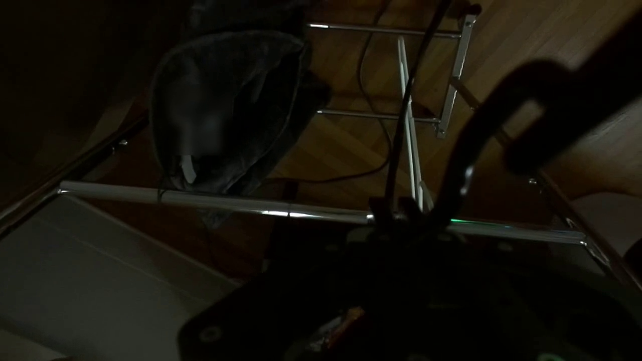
Query: How much distance separates the camera from the surface at x=75, y=231 in centimetres? Leave out the unit.
Result: 141.7
Query: quick q: the dark garment at x=225, y=100 farther from cam than the surface at x=24, y=201? Return a boolean.
Result: True
Query: Camera distance of the surface at x=122, y=121 in centimetres? Leave out the unit.
Result: 112.2
Query: the depth at the surface at x=251, y=170 in centimetres? Leave out the unit.
Result: 80.6
Query: Distance of the surface at x=303, y=167 from the lens in centimetres? Leave out the unit.
Result: 137.8
Query: What depth would a depth sensor at the camera report for the surface at x=354, y=136 in centimetres? Leave out the unit.
Result: 130.4
